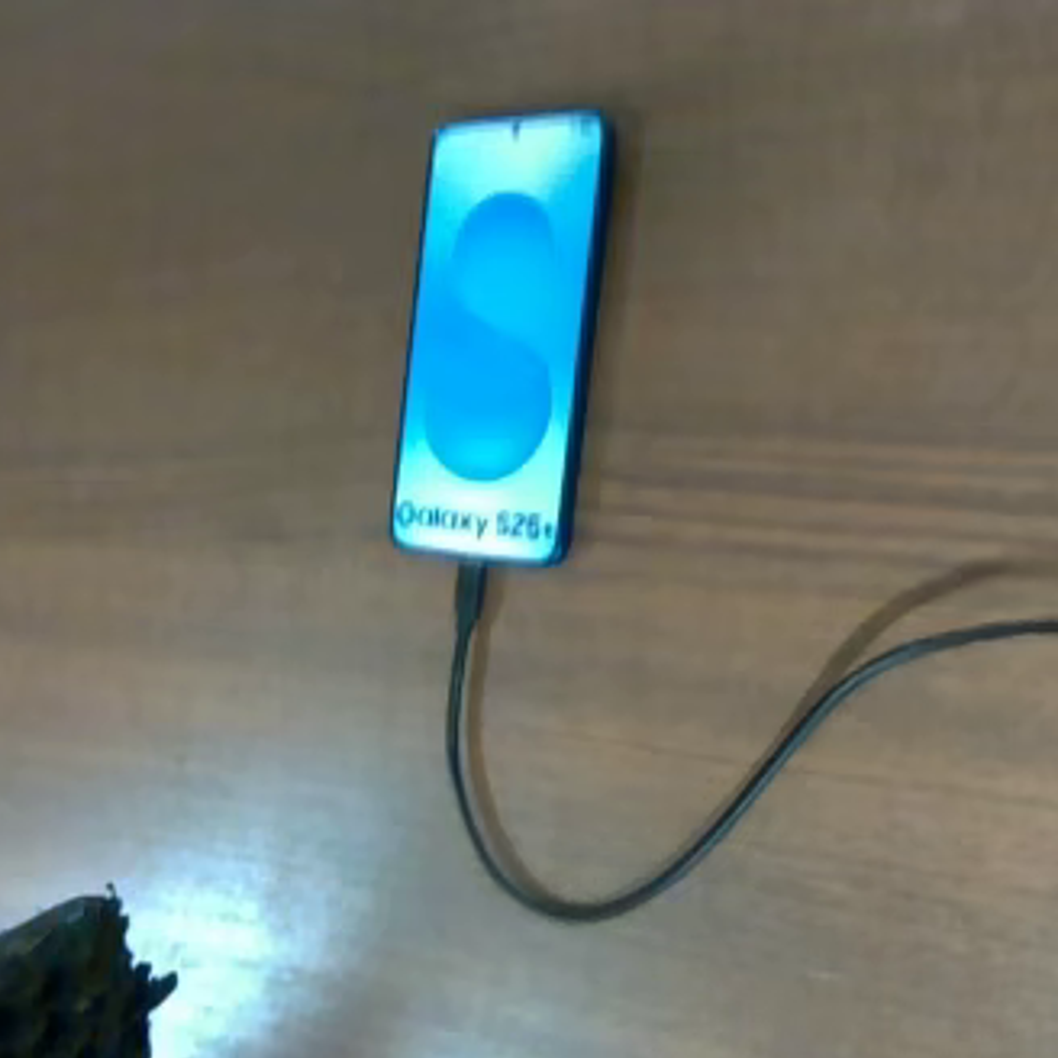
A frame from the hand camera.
Based on the photo, the length of the phone is estimated at 0.158 m.
